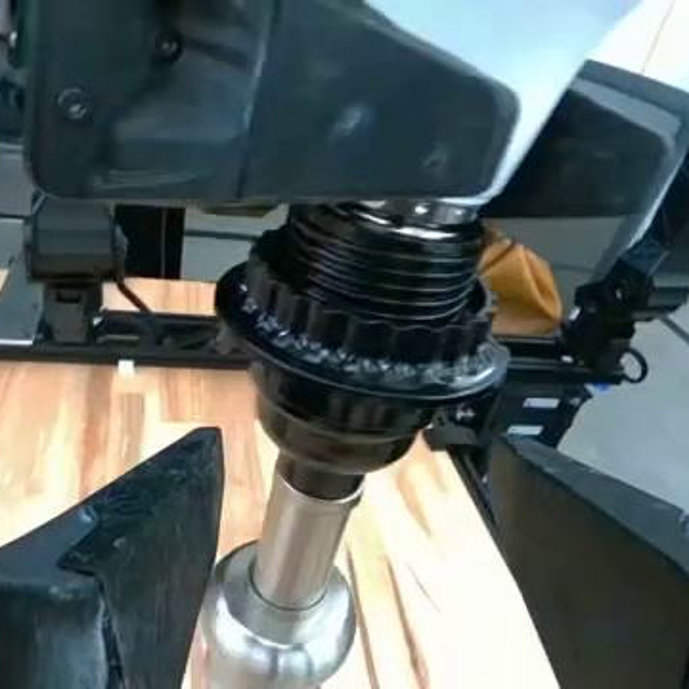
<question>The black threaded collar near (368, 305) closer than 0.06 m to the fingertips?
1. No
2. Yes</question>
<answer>2.</answer>
